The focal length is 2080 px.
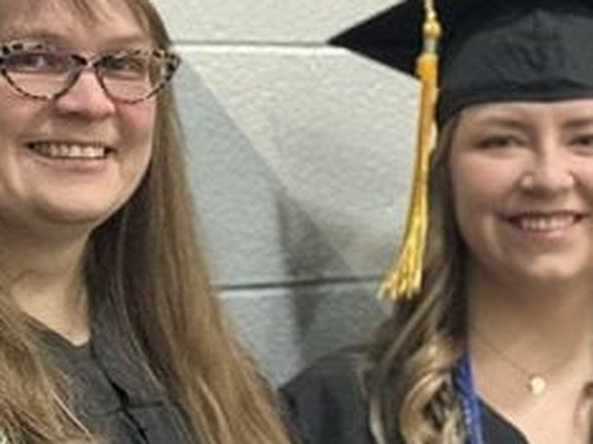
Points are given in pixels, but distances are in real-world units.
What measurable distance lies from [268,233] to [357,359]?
0.92 feet

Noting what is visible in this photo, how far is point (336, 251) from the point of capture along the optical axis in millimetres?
2622

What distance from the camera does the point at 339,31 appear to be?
2569 mm

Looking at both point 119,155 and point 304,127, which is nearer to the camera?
point 119,155

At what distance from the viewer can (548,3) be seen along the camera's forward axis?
2307 mm

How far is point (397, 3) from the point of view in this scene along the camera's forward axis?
2.49 metres

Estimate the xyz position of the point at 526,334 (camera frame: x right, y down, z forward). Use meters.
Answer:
(0.26, 0.13, 2.34)

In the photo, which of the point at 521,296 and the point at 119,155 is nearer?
the point at 119,155

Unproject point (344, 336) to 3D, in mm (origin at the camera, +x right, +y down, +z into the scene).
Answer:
(60, 145, 2642)

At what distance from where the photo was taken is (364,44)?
7.84ft

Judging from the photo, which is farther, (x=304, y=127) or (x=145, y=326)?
(x=304, y=127)

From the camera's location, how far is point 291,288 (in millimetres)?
2578

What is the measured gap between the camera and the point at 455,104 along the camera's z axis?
2305 millimetres

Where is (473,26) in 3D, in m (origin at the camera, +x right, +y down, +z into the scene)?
(0.20, -0.22, 2.32)

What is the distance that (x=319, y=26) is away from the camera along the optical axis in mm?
2556

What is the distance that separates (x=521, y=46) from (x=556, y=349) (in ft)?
1.13

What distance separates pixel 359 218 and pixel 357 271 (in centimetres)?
7

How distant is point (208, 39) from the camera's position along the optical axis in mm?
2467

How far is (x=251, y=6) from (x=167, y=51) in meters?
0.49

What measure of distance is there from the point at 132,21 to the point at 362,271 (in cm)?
75

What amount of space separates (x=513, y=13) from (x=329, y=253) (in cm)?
46
